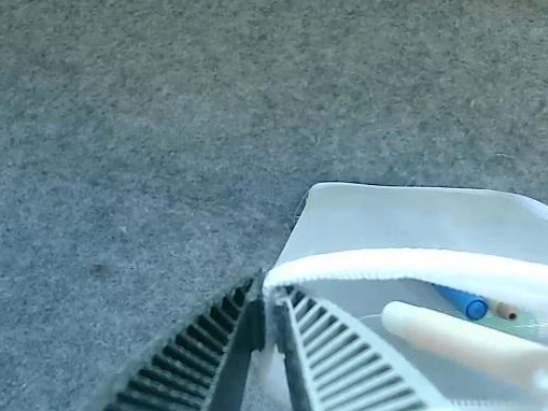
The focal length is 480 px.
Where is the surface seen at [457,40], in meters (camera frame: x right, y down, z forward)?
(0.118, -0.106, 0.316)

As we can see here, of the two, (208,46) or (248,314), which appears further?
(208,46)

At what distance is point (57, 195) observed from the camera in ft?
0.975

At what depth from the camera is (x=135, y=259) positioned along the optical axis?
0.284 meters

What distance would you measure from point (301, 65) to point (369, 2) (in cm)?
6.4

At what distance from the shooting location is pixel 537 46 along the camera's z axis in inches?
12.27

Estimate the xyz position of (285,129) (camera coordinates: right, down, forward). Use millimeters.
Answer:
(7, -47, 304)

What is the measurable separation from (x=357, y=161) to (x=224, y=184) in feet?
0.270

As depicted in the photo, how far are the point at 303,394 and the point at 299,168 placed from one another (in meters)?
0.209

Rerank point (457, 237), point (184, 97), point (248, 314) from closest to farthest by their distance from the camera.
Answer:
point (248, 314) < point (457, 237) < point (184, 97)

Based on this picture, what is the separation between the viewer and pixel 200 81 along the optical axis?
316mm

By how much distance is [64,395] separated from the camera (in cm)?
26.4

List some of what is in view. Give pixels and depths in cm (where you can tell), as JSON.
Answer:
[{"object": "pouch", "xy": [441, 226], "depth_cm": 27.7}, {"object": "blue-tipped pen", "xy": [465, 302]}]

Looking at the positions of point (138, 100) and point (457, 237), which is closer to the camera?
point (457, 237)

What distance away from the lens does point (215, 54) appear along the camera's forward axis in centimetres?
32.1

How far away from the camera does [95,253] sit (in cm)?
28.6

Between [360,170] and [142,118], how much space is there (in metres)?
0.140

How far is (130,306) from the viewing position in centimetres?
27.7
